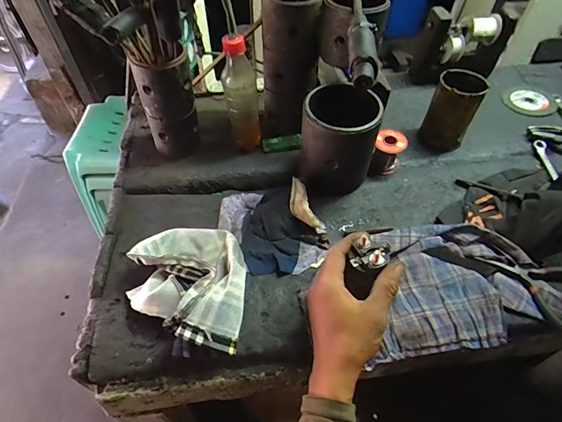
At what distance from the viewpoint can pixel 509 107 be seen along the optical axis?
0.744 meters

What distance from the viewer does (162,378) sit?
1.349 feet

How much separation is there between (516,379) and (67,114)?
2577 mm

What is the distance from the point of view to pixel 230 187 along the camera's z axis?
23.87 inches

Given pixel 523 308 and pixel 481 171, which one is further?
pixel 481 171

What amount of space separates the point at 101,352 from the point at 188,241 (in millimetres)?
160

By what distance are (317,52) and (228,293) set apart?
37.2 centimetres

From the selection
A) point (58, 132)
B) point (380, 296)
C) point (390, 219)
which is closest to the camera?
point (380, 296)

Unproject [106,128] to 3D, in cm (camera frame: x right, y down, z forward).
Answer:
(-61.9, -29.0, 123.9)

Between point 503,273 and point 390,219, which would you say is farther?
point 390,219

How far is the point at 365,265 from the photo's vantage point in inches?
14.80

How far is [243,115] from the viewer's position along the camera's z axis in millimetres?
569

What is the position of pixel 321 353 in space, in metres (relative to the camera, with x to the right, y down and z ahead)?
(0.042, 0.147, 0.362)

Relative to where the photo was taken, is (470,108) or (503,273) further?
(470,108)

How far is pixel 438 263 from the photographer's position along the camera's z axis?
482 mm

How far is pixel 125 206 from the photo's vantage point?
0.539 metres

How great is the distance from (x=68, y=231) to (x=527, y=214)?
1811mm

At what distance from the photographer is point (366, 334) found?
13.71 inches

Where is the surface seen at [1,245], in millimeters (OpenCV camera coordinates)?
(-1288, 159, 1615)

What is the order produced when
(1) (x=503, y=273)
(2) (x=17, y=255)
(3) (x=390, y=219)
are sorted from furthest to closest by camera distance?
(2) (x=17, y=255) → (3) (x=390, y=219) → (1) (x=503, y=273)

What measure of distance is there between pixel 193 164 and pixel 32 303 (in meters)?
1.220

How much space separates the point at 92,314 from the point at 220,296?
18.1cm

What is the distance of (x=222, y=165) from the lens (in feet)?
2.012
